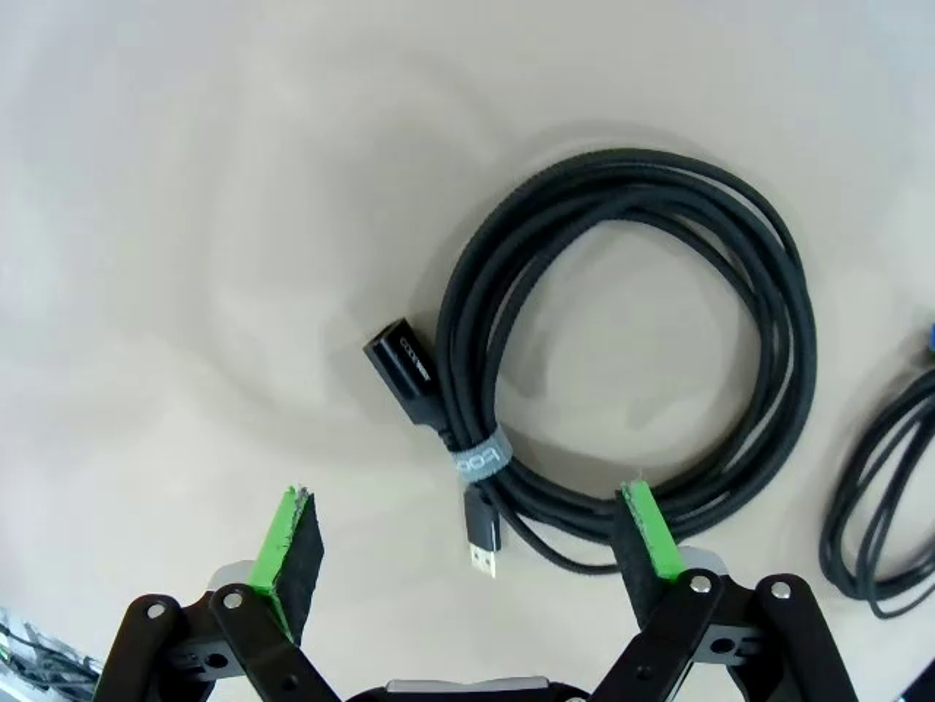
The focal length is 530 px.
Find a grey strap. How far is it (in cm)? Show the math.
Location: (481, 458)
Endpoints: (459, 473), (508, 443)
Size in pixels = sqrt((508 - 459)^2 + (473 - 443)^2) = 57 px
Real size: about 1.9 cm
Depth = focal length * real size / size in pixels = 530 * 1.9 / 57 = 17.7 cm
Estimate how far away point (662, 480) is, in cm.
19.0
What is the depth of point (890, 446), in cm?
17.4
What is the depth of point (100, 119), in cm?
14.0
